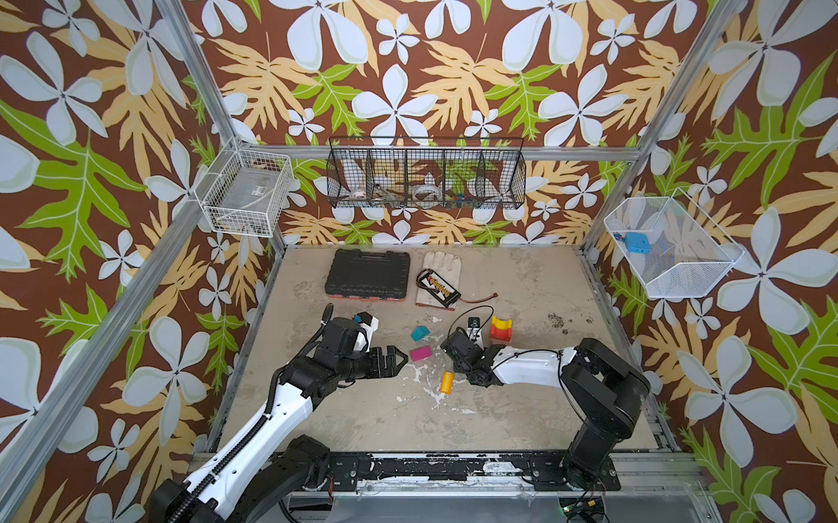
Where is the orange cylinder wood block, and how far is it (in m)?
(446, 384), 0.881 m
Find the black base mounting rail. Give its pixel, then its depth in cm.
(508, 471), 76.5 cm
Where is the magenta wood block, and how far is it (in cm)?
(424, 352), 96.2 cm
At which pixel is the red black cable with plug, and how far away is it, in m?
(495, 294), 1.084 m
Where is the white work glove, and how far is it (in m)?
(447, 266), 1.151 m
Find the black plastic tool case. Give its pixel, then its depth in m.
(352, 273), 1.094 m
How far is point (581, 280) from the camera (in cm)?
114.0
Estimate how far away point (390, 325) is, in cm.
101.9
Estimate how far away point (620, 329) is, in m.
1.063
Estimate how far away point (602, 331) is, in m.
1.006
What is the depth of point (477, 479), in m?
0.752
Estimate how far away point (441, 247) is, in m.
1.269
